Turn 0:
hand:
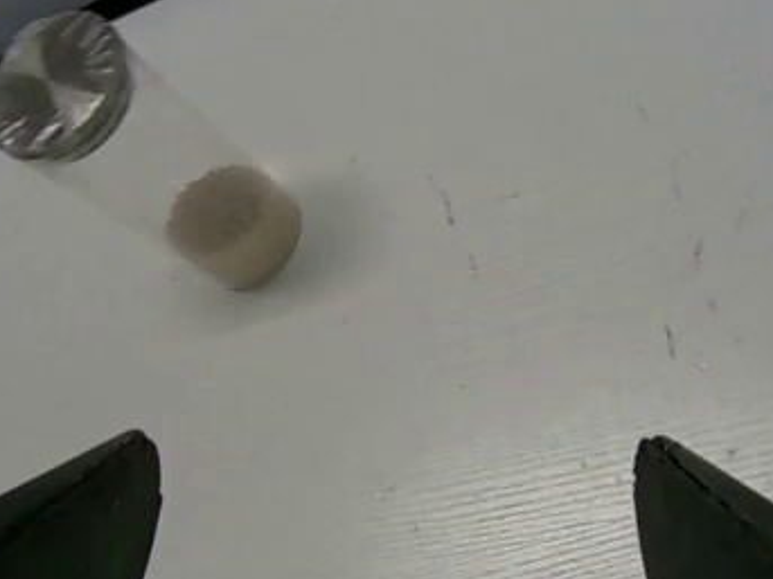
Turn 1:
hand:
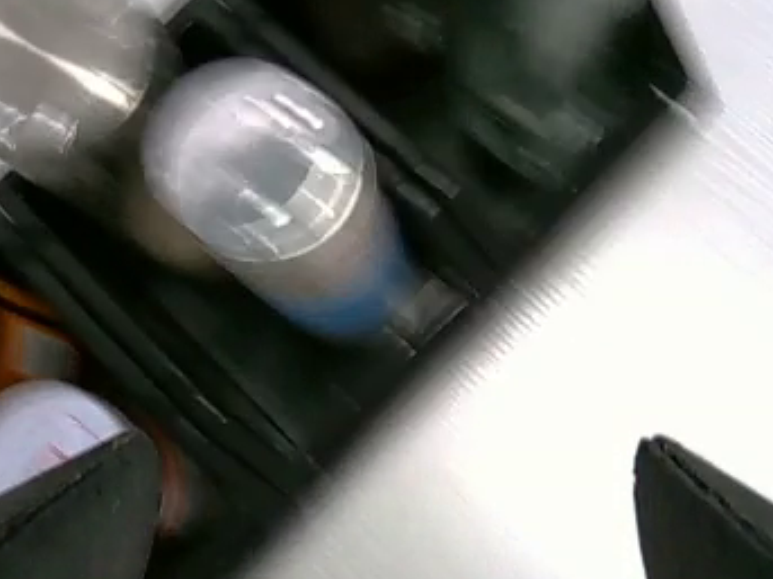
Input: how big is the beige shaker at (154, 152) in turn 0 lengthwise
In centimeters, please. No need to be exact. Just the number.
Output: 16
